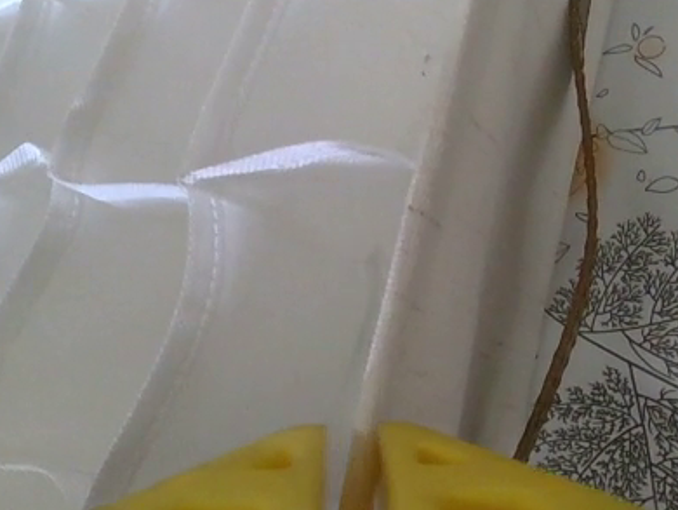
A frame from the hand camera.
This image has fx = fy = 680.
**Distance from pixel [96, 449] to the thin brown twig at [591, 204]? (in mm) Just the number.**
189

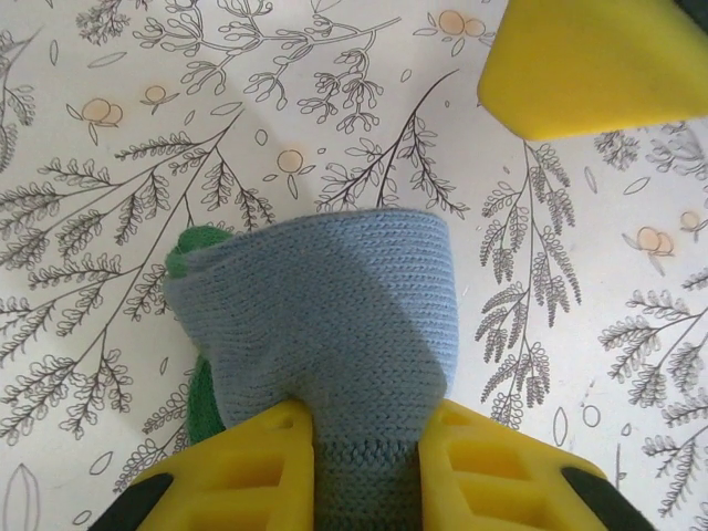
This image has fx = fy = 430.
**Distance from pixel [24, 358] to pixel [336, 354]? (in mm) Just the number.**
103

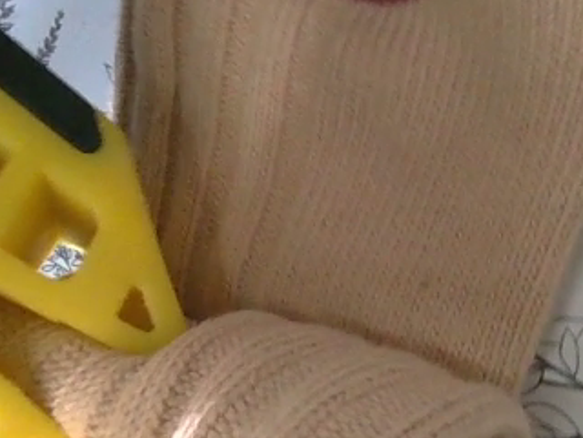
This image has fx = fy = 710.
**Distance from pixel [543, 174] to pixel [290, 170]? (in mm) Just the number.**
38

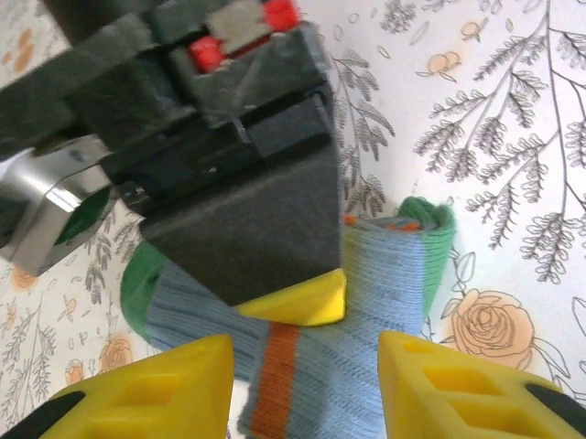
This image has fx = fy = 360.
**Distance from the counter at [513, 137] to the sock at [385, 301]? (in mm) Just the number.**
85

